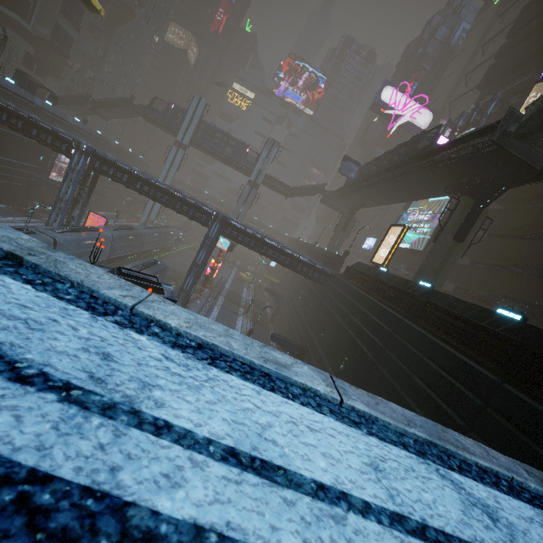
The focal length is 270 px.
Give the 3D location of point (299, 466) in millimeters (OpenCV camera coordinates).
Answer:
(99, 681, 950)

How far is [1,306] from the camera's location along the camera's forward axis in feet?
3.18

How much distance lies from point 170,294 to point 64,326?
344 inches

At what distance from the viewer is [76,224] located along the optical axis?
28422mm

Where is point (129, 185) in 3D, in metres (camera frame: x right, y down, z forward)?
(-13.53, -8.20, 25.84)

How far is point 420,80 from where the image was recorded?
2987 inches

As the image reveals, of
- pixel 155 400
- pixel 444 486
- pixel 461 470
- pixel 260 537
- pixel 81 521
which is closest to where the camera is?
pixel 81 521

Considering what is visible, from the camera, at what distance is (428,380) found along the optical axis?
37.0 feet

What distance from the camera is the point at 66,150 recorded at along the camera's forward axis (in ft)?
81.9

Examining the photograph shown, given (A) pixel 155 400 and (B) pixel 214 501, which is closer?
(B) pixel 214 501

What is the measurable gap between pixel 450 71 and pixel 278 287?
65.2 meters

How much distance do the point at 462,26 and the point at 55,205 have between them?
335 feet

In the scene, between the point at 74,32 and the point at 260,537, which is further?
the point at 74,32

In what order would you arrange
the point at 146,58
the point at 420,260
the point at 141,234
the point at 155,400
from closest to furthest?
the point at 155,400
the point at 420,260
the point at 141,234
the point at 146,58

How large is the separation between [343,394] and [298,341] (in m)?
27.5

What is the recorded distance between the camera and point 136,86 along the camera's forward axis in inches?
2817

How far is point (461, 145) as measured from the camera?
18.3 m

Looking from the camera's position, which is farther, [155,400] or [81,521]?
[155,400]

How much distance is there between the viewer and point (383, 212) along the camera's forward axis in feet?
203

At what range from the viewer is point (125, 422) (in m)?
0.78

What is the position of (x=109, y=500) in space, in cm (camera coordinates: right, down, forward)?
(-35, 50, 59)

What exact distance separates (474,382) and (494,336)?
207 cm

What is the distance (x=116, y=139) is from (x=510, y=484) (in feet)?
305
